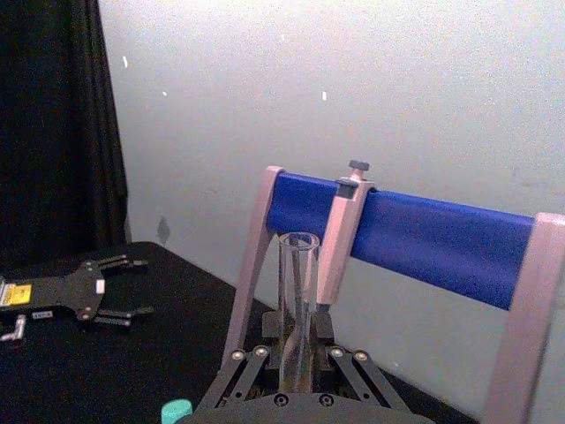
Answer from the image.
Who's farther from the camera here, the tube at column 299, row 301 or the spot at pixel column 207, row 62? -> spot at pixel column 207, row 62
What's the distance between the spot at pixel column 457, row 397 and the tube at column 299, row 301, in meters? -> 0.396
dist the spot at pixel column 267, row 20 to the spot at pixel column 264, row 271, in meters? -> 0.414
